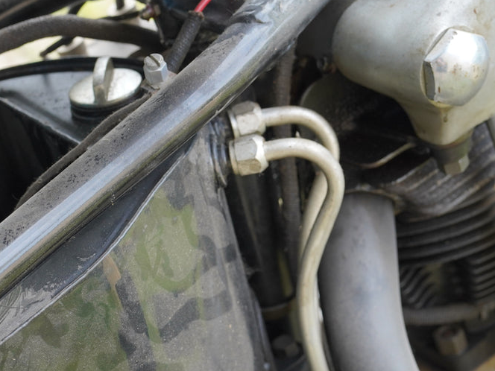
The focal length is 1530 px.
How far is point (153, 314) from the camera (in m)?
0.787
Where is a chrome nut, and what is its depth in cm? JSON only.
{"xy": [455, 68], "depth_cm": 80.2}
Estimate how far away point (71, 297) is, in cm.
74.8
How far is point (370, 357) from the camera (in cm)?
89.6
